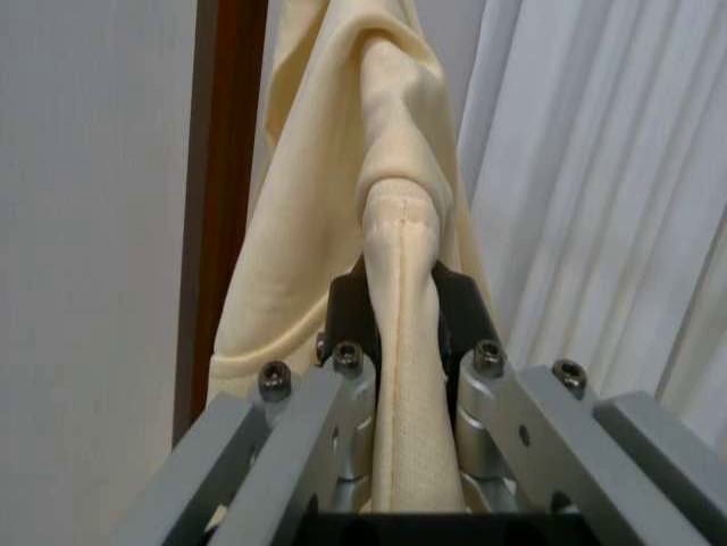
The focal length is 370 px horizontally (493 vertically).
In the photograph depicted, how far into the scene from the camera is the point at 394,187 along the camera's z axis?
0.373 feet
